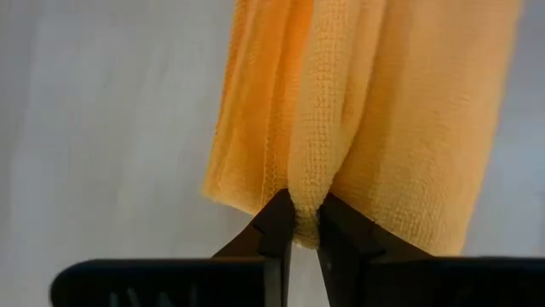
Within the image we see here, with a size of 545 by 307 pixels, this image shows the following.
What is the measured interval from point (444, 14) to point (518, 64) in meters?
0.05

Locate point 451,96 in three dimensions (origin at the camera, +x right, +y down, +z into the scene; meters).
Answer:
(0.069, -0.023, 0.107)

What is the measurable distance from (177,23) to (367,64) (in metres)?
0.08

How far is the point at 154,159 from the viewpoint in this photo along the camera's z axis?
119mm

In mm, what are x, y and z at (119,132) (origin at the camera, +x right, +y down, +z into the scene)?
(-67, -10, 119)

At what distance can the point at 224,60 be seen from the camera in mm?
121

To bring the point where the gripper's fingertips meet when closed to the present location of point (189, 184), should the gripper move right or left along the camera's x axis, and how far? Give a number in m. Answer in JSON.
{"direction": "left", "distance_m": 0.047}

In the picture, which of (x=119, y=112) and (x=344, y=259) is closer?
(x=344, y=259)

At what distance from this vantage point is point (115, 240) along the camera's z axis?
0.12 metres

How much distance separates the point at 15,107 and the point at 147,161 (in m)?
0.06

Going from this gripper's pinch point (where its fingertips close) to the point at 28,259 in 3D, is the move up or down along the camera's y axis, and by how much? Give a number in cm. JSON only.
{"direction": "down", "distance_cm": 2.5}

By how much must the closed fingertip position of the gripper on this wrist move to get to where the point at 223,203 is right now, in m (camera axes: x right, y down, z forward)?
(-0.031, 0.000, 0.004)

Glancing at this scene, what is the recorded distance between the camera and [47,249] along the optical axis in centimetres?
11.7

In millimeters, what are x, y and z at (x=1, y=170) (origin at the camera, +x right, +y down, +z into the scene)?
(-118, 6, 117)

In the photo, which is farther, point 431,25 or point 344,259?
point 431,25

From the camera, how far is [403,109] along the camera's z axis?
0.351 feet

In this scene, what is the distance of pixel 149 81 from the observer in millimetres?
120

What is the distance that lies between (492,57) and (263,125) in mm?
98

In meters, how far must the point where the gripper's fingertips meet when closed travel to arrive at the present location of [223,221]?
0.04

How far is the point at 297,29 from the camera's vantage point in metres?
0.11

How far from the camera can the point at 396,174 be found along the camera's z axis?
104 millimetres

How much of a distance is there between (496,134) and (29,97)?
0.677ft

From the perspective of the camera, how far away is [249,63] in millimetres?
108
